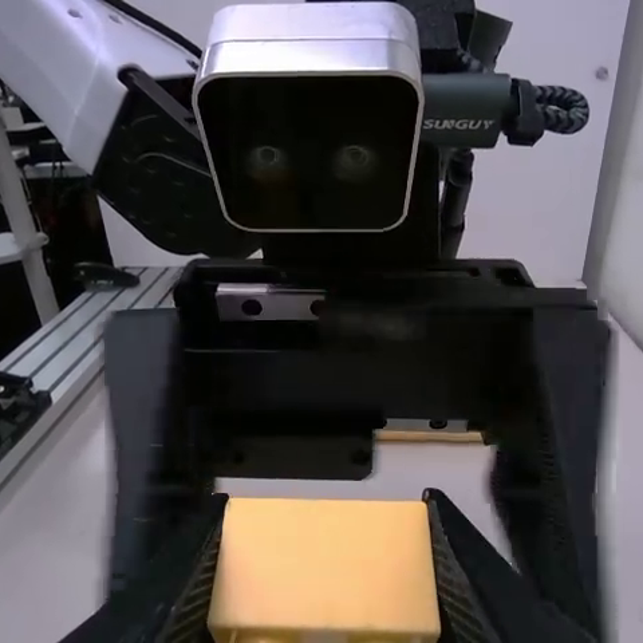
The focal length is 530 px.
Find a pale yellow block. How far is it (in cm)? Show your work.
Pixel: (340, 569)
Edges: (217, 570), (433, 570)
Size in the image = 433 - 217 = 216 px
Physical size ≈ 3.2 cm
Depth = focal length · physical size / size in the image = 530 · 3.2 / 216 = 7.9 cm
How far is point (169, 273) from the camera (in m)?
0.928
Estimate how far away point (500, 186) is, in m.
0.787
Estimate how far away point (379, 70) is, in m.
0.089
